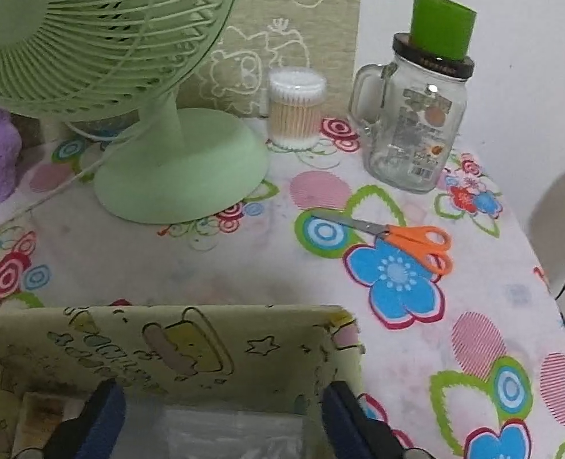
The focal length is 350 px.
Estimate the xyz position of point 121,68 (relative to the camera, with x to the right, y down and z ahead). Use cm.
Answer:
(-7.8, -8.8, 15.7)

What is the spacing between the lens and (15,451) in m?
0.126

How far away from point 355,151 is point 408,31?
0.170 meters

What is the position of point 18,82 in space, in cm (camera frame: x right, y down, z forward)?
(-14.2, -9.4, 14.7)

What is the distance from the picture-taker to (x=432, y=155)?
0.293 m

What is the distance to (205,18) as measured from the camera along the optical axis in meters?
0.153

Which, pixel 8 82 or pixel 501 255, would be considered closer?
pixel 8 82

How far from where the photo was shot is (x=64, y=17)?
0.393 feet

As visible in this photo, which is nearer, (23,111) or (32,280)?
(23,111)

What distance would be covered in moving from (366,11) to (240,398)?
0.392m

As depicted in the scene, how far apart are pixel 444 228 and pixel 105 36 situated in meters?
0.299

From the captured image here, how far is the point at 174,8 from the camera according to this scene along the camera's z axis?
13.8 centimetres

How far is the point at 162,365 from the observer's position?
0.140 metres

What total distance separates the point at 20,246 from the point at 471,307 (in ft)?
1.305

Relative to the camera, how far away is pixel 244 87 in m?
0.390

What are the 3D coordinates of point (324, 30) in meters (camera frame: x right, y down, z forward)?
(0.055, -0.223, 0.347)

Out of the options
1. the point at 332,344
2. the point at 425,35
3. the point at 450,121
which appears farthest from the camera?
the point at 450,121

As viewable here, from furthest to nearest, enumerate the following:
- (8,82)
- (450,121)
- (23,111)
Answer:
(450,121) > (23,111) > (8,82)

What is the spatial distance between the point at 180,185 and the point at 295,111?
0.133 meters

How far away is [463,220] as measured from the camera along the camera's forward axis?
31.6cm

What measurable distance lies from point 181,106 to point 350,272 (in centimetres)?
28.2

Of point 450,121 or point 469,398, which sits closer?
point 469,398

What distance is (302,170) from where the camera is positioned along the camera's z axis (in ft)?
1.119
